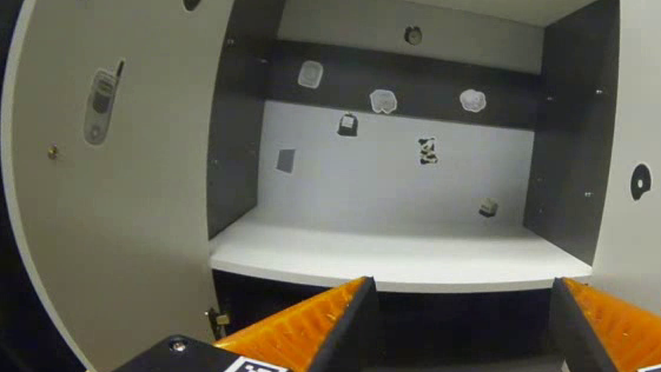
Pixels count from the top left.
sensor-to-spot at pixel (433, 139) distance (inches) = 23.7
farther from camera (the spot at pixel (654, 207) vs the spot at pixel (231, 1)) = spot at pixel (231, 1)
the spot at pixel (436, 299) camera range (inches) = 25.3
depth of the spot at pixel (517, 306) (inches) = 23.1
the spot at pixel (387, 7) camera range (inches) = 22.5
depth of the spot at pixel (412, 126) (inches) = 23.8
